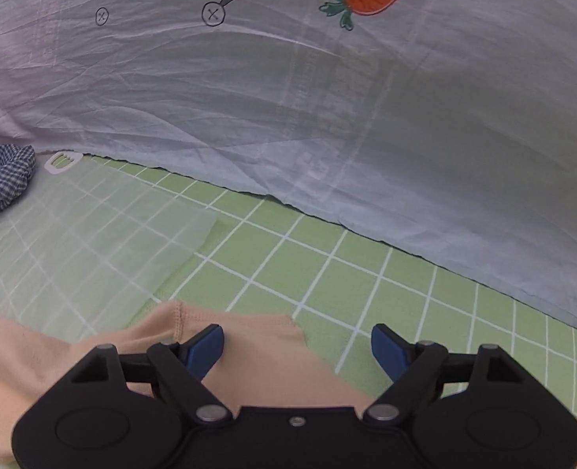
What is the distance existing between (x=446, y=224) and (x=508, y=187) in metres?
0.061

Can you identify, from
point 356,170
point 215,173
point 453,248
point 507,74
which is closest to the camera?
point 507,74

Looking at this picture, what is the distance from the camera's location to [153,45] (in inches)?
9.59

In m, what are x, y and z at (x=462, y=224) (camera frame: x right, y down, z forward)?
(0.138, -0.010, 0.204)

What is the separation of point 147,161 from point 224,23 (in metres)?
0.176

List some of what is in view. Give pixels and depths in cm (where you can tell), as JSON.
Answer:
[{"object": "translucent film", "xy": [77, 239]}, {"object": "pale crinkled sheet", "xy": [333, 120], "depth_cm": 22.1}]

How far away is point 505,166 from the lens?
16.0cm

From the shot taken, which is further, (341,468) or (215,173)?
(215,173)

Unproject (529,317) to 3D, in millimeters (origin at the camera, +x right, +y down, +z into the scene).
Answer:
(191, 62, 166)

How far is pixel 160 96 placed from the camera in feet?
0.923

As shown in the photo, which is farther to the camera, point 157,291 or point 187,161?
point 187,161

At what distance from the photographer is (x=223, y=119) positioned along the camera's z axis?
27.0 cm

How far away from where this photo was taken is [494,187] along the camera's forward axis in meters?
0.174

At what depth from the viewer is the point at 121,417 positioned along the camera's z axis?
0.150 feet

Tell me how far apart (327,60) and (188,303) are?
196 millimetres

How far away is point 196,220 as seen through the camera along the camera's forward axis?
0.774 ft

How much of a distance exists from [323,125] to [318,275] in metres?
0.122

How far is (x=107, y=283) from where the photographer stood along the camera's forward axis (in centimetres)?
18.9
